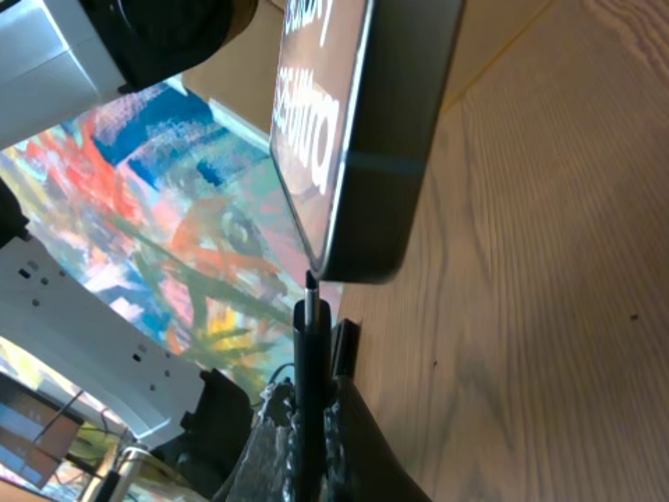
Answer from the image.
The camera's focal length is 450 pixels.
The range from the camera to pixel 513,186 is 0.462 m.
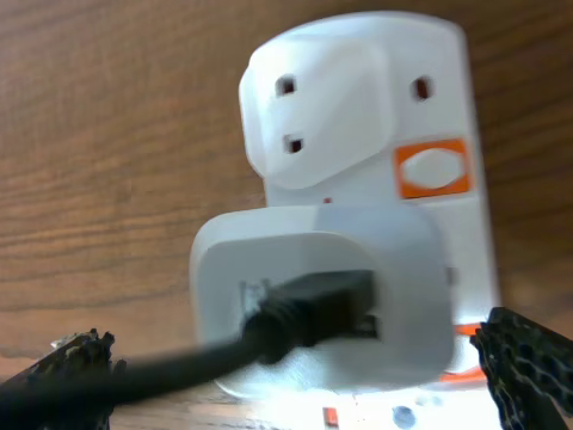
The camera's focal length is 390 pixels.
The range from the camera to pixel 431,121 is 0.112 m.
